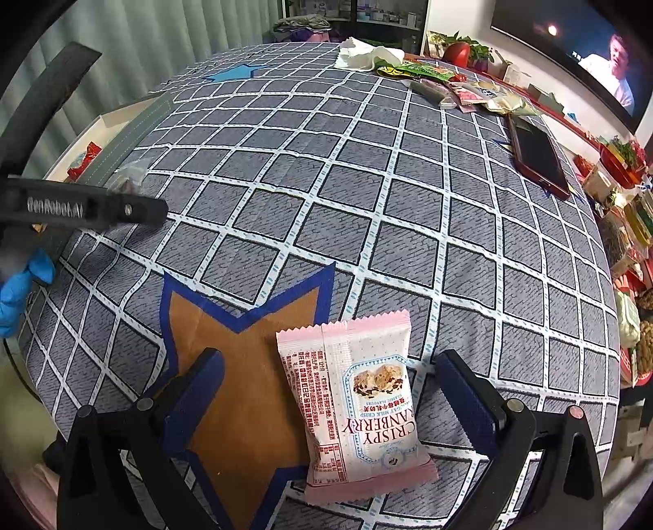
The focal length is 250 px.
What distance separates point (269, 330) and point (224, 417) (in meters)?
0.05

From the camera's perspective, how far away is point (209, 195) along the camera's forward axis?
14.8 centimetres

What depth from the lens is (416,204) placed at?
0.14 metres

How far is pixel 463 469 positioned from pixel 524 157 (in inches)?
10.15

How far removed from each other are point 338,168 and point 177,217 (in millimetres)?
112

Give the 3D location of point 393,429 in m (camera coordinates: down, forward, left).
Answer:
(0.054, 0.077, -0.023)

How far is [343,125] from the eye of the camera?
18.2 centimetres

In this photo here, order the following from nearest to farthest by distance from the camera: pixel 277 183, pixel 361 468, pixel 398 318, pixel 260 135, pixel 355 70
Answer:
pixel 361 468 → pixel 398 318 → pixel 277 183 → pixel 260 135 → pixel 355 70

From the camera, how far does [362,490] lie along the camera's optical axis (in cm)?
7.2

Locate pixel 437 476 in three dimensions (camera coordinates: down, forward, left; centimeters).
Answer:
(8.0, 7.0, -4.4)

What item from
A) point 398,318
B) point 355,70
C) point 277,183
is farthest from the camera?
point 355,70

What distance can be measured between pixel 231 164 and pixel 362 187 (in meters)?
0.10

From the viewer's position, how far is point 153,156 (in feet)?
0.58

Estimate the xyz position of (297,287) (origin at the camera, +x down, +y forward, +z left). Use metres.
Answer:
(0.004, 0.119, 0.015)

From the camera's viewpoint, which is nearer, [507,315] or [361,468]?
[361,468]

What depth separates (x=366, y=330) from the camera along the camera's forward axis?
0.314 feet

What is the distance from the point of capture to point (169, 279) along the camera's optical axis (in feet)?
0.40

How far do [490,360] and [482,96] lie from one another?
1.014 feet

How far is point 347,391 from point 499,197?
0.17 meters

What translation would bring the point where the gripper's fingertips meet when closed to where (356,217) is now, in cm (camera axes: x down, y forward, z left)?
(-7.0, 0.8, -1.4)

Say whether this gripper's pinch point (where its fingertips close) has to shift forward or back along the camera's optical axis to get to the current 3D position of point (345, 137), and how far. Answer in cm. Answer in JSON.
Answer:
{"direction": "forward", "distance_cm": 4.4}

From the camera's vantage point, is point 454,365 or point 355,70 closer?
point 454,365

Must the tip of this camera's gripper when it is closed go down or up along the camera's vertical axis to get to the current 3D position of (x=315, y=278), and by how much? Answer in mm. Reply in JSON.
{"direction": "up", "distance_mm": 36}

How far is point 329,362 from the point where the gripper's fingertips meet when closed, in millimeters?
39

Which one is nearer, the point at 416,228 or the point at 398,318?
the point at 398,318

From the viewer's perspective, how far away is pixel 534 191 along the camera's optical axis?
0.517 feet

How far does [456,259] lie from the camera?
0.12 m
